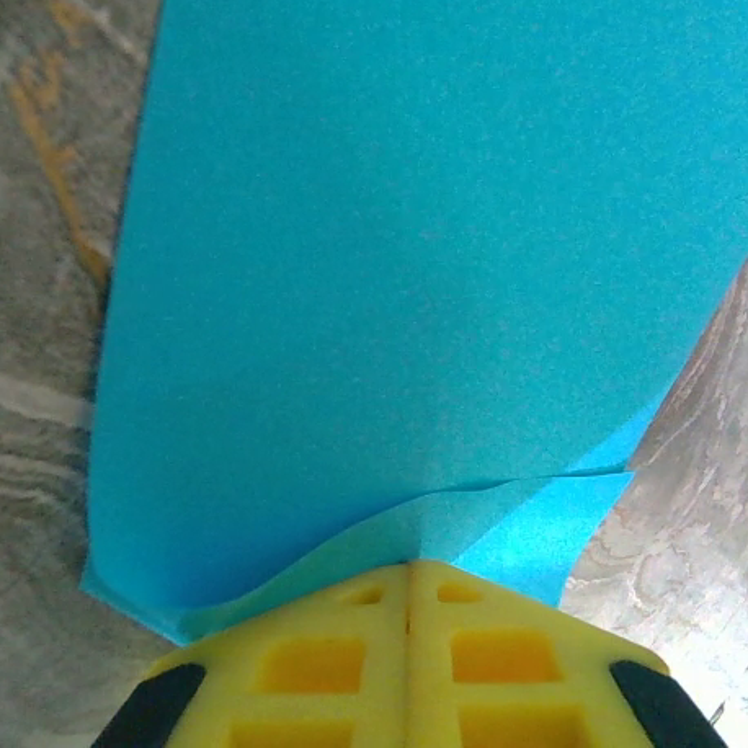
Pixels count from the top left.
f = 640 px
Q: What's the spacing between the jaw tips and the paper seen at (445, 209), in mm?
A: Close to 57 millimeters.
